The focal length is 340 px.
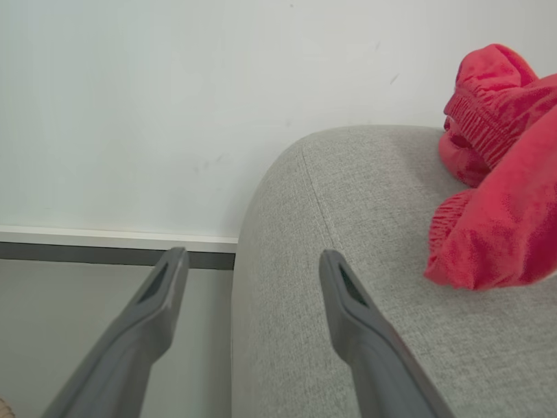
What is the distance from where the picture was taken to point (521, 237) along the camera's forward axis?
0.376 ft

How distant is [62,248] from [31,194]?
102 millimetres

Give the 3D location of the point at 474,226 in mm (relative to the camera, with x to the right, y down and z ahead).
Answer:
(69, 6, 121)

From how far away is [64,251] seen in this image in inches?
20.76

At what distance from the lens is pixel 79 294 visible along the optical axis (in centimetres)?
48.9

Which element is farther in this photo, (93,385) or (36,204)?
(36,204)

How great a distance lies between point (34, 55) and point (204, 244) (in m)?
0.333

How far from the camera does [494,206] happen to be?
0.121 m

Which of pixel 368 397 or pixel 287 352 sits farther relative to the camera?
pixel 287 352

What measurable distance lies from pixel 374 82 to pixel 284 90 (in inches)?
4.49

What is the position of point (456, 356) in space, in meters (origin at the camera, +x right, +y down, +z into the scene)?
(0.070, 0.058, 0.130)

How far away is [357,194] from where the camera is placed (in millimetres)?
223

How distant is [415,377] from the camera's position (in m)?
0.066

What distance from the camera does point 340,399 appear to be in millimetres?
135

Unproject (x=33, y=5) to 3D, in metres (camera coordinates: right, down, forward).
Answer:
(-0.262, -0.218, 0.347)

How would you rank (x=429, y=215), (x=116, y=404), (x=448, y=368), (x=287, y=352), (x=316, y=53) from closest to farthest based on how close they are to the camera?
(x=116, y=404) → (x=448, y=368) → (x=287, y=352) → (x=429, y=215) → (x=316, y=53)

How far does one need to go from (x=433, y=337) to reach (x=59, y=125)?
0.478 meters

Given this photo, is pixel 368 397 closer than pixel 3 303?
Yes

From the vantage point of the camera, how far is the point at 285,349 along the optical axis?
17.4cm

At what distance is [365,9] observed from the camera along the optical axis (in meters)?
0.394

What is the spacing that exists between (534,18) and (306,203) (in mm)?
403

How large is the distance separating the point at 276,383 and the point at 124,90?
1.270 ft

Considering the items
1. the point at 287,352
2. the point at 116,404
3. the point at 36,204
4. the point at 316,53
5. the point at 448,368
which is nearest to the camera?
the point at 116,404
